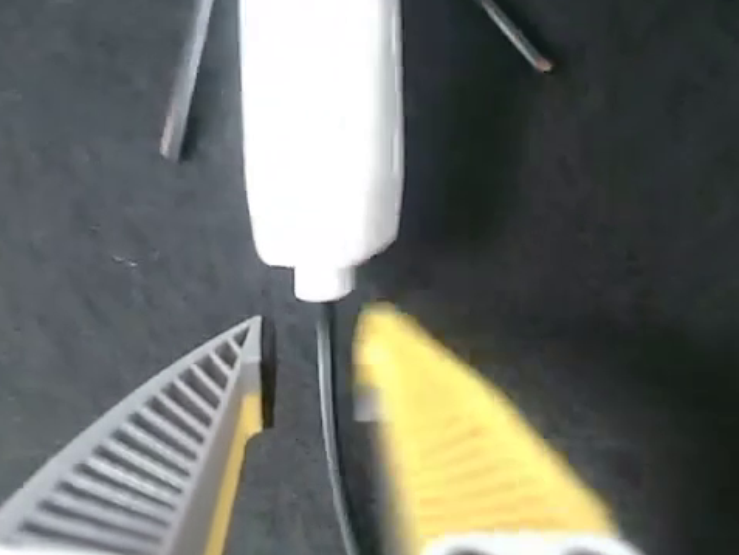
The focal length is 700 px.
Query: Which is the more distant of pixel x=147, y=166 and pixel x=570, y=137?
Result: pixel x=147, y=166
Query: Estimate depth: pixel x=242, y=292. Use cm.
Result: around 16.2 cm
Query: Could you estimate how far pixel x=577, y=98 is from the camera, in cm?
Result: around 13.3 cm
